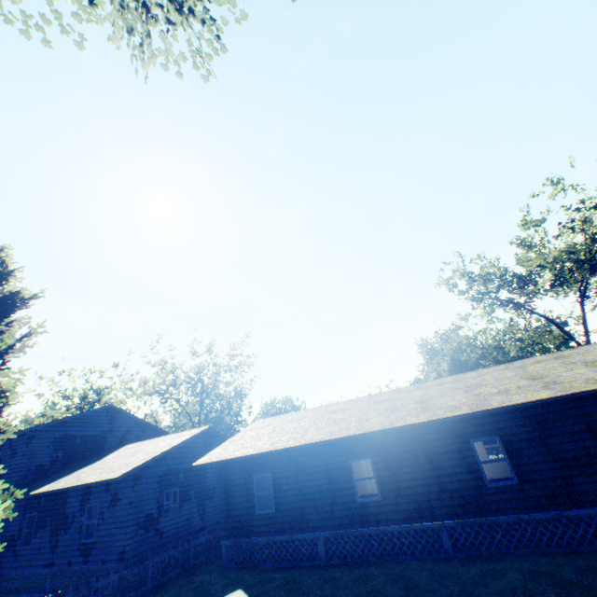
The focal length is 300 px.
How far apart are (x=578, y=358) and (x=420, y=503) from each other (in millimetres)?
9616

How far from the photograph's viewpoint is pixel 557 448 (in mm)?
10609

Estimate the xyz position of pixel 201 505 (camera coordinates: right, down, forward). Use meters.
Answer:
(-5.87, 12.44, 17.97)

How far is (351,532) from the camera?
1217cm

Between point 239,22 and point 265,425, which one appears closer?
point 239,22

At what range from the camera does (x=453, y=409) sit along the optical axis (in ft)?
38.3

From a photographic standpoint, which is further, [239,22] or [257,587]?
[239,22]

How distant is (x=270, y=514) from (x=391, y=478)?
5890mm

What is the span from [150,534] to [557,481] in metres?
17.6

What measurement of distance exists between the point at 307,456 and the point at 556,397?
33.1 feet

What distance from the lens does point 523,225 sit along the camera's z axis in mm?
26281

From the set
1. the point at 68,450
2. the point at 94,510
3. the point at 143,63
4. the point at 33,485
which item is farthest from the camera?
the point at 94,510

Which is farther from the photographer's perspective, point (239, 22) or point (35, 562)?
point (35, 562)

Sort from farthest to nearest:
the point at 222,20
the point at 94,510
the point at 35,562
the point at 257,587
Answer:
the point at 94,510 → the point at 35,562 → the point at 222,20 → the point at 257,587

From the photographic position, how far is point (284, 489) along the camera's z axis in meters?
14.0

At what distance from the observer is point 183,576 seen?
13.9 m

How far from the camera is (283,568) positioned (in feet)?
41.4

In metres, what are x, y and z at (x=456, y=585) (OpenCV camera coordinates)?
(4.65, 8.44, 8.78)

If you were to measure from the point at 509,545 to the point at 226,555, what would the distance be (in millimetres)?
11918

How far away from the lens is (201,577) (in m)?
13.2

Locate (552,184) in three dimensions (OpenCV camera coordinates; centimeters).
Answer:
(2054, -924, 2412)

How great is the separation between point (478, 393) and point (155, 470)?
54.3 feet

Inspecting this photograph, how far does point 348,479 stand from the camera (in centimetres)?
1301
